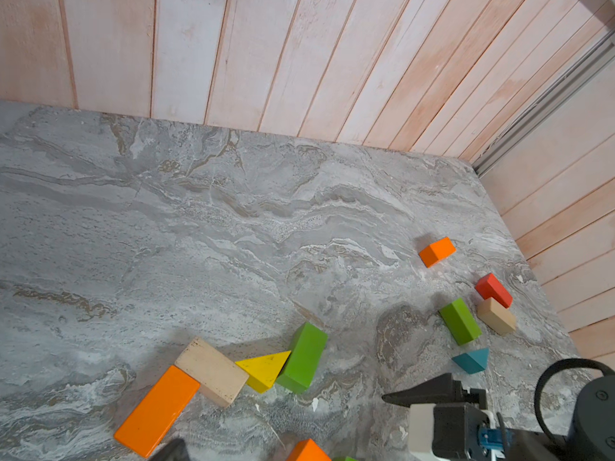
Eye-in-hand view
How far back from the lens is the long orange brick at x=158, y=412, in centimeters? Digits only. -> 24.8
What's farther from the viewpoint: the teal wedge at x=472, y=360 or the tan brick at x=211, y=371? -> teal wedge
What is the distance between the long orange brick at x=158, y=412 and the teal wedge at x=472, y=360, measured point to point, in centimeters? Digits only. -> 38.2
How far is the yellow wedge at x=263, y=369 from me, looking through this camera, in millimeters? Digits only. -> 302
